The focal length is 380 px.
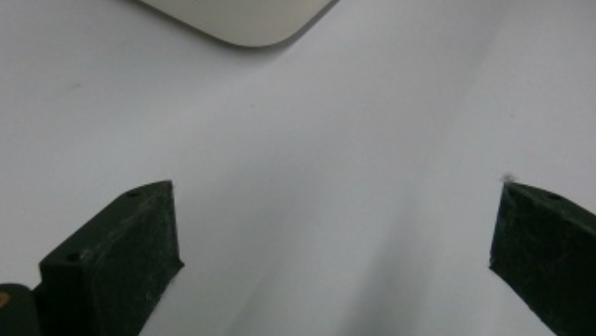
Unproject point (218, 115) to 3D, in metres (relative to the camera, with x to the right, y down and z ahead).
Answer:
(-0.037, -0.024, 0.176)

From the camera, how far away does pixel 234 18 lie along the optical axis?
179 millimetres

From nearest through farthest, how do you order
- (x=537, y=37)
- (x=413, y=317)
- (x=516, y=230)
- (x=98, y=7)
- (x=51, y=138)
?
(x=516, y=230)
(x=413, y=317)
(x=51, y=138)
(x=98, y=7)
(x=537, y=37)

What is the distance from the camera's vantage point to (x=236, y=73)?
0.192m

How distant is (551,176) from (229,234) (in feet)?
0.504

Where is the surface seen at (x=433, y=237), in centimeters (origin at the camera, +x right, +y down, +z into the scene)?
(5.5, 2.9, 15.4)

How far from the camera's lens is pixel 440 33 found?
9.15 inches

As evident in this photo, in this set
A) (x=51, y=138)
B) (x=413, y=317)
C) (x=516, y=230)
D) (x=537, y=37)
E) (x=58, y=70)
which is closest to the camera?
(x=516, y=230)

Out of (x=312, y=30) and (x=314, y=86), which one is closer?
(x=314, y=86)

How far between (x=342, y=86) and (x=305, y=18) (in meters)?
0.043

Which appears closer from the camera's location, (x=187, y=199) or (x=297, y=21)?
(x=187, y=199)

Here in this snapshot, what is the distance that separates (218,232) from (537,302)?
0.104 metres

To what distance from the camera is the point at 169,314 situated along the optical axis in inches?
4.96

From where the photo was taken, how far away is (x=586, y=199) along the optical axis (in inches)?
6.85

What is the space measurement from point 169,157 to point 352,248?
8.4 centimetres

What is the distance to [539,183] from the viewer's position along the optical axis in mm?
176

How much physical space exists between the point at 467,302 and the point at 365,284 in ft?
0.130

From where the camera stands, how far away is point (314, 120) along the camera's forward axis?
0.594 feet

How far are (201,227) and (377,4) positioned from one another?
0.598ft

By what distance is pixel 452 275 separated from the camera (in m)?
0.145

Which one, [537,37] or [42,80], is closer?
[42,80]

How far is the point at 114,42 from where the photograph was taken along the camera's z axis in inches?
7.65

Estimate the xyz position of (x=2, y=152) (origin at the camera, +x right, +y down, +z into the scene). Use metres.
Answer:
(-0.119, -0.006, 0.152)
